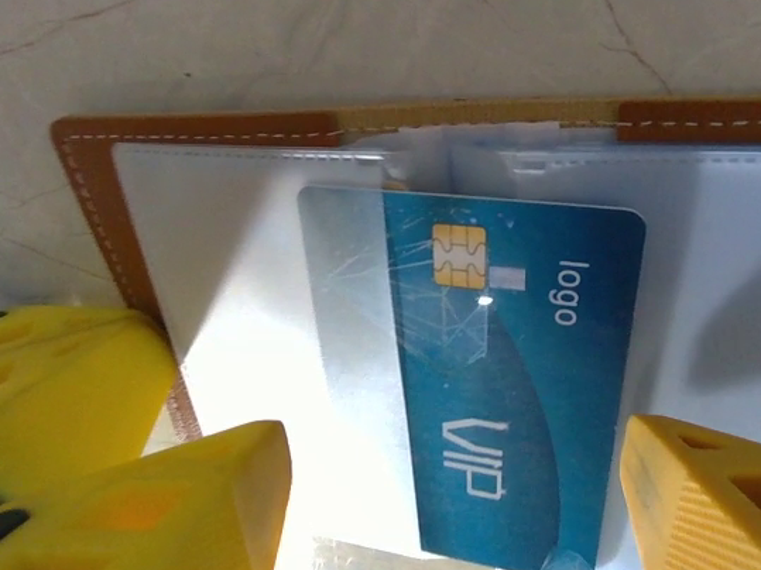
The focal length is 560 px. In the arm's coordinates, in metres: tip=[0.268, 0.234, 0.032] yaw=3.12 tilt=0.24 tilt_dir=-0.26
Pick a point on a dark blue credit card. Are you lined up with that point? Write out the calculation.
Dark blue credit card: at (530, 367)
Spot straight below the gripper: (469, 401)
Offset right in the image ≈ 0.011 m
Offset up in the image ≈ 0.010 m
Image right, in the arm's axes = (cos(yaw), sin(yaw)) = (cos(3.12), sin(3.12)) = (-1.000, 0.022)
Image up, in the arm's axes = (-sin(yaw), cos(yaw)) = (-0.022, -1.000)
Move = offset right × image right + offset up × image up = 0.011 × (-1.000, 0.022) + 0.010 × (-0.022, -1.000) = (-0.011, -0.010) m
Target = tip + move = (0.268, 0.234) + (-0.011, -0.010) = (0.257, 0.224) m
Length of the move = √((-0.011)² + (-0.010)²) = 0.015 m
Lined up (within 0.02 m)? 0.015 < 0.02, so yes
